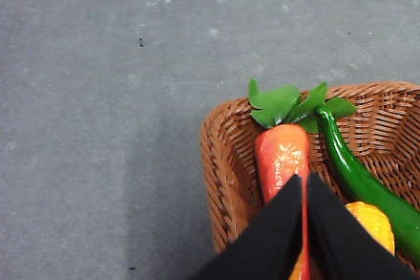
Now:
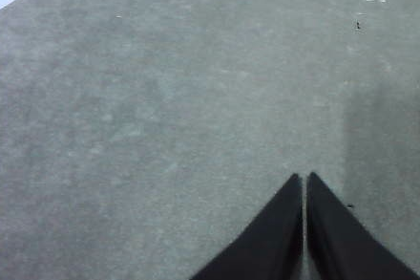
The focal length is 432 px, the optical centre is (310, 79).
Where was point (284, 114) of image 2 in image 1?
[61, 183]
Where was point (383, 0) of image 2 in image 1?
[168, 0]
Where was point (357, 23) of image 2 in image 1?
[140, 39]
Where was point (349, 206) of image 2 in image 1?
[131, 269]
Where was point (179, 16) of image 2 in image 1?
out of view
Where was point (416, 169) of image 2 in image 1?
[196, 204]
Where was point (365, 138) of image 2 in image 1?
[147, 184]
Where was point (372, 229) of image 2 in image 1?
out of view
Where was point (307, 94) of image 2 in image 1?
[86, 149]
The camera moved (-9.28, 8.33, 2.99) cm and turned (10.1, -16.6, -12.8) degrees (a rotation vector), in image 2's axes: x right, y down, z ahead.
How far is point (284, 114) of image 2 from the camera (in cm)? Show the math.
Same point in image 1: (61, 183)
Lens distortion: small
With the camera's turn undone = (61, 183) rotated by (-10.1, 16.6, 12.8) degrees = (177, 208)
Disparity in x = 177 − 284 = -107 px
Pixels from centre = 177 − 310 = -133 px
Depth = (focal length × move right − pixels from centre × move ahead) / disparity = (432 × (-9.28) − (-133) × 2.99) / (-107) = (-4008.96 − (-397.67)) / (-107) = -3611.29 / (-107) = 33.8 cm
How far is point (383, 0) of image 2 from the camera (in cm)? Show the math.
Same point in image 1: (168, 0)
Lens distortion: small
With the camera's turn undone = (168, 0) rotated by (-10.1, 16.6, 12.8) degrees = (310, 65)
Disparity in x = 310 − 383 = -73 px
Pixels from centre = 310 − 310 = 0 px
Depth = (focal length × move right − pixels from centre × move ahead) / disparity = (432 × (-9.28) − 0 × 2.99) / (-73) = (-4008.96 − 0) / (-73) = -4008.96 / (-73) = 54.9 cm
